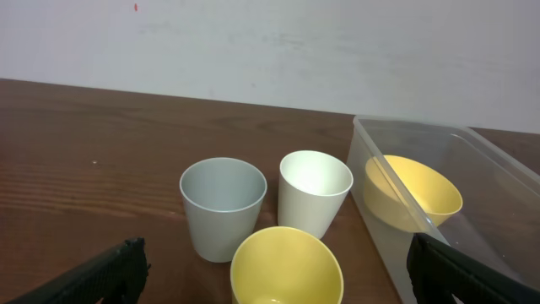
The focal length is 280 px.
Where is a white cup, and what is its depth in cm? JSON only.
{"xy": [315, 176], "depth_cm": 32.1}
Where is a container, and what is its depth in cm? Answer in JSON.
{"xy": [492, 230], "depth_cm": 34.4}
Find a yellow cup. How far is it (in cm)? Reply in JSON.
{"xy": [285, 271], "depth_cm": 22.7}
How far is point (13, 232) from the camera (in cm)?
27.0
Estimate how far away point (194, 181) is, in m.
0.265
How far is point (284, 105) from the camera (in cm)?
60.9
